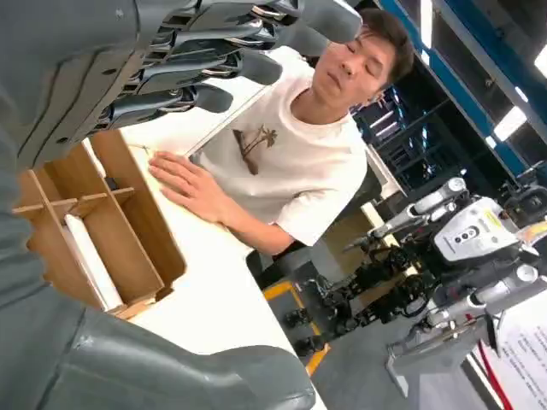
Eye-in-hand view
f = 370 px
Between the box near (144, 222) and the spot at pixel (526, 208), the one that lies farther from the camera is the spot at pixel (526, 208).
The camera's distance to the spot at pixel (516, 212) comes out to 1.789 m.
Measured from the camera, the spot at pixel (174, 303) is 0.522 m away.
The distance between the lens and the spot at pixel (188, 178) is 0.677 m.
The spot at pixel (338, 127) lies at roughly 0.886 m from the camera.
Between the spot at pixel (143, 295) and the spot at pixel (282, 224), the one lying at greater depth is the spot at pixel (282, 224).
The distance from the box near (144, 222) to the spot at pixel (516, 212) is 1.926 m.
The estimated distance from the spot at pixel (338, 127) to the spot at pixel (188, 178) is 0.396 m.
